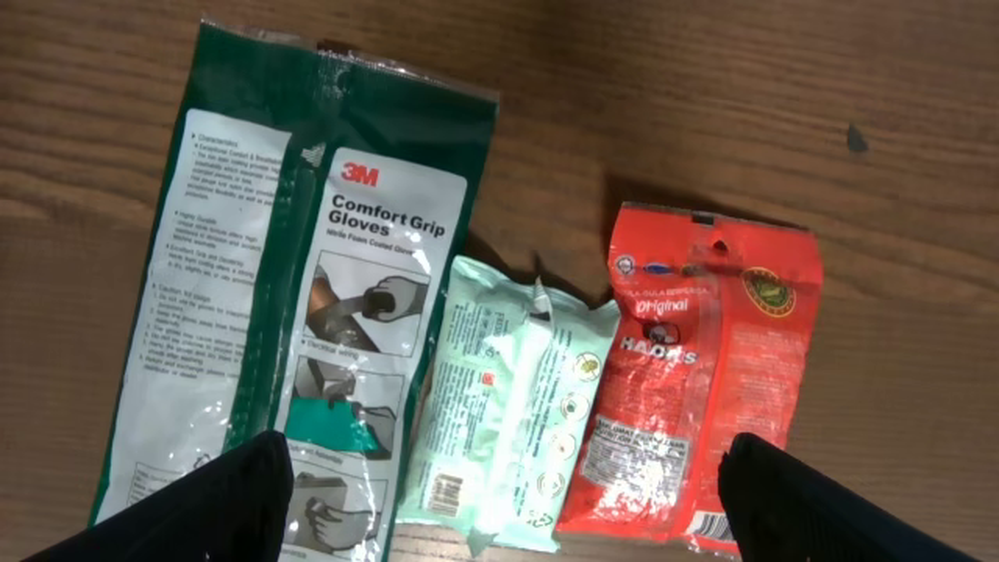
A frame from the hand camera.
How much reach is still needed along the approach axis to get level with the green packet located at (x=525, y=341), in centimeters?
12.0
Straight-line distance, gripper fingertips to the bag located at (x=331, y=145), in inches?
7.0
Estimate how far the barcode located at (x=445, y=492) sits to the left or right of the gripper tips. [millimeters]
25 left
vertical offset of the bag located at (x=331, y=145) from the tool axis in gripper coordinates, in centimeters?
2.7 up
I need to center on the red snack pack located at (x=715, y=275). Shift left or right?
right
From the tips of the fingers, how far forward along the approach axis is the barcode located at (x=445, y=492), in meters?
0.093
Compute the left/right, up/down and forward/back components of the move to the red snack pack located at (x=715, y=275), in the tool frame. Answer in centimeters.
9.8 right, 2.7 down, 13.9 forward
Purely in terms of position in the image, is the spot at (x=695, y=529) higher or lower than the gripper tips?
lower
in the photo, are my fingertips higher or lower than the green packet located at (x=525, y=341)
lower
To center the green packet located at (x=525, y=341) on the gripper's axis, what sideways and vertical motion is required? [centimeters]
1.0 right, 5.1 down
